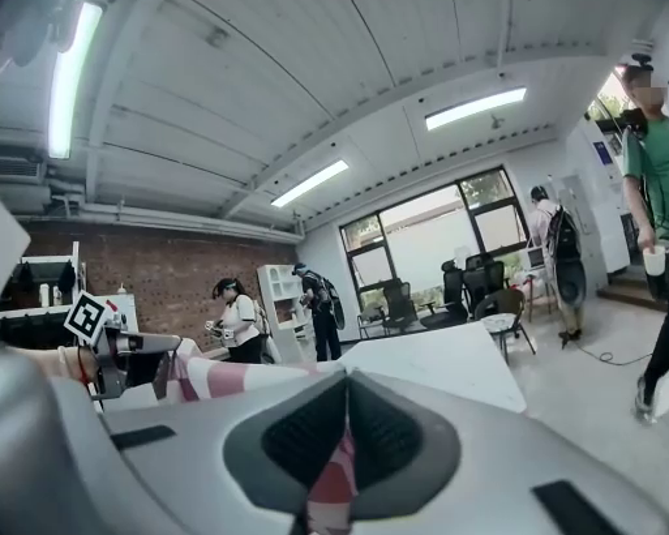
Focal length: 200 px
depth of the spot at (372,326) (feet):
11
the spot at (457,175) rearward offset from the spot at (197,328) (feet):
2
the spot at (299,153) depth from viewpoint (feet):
7
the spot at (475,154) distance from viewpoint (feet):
9
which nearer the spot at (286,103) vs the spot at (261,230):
spot at (286,103)
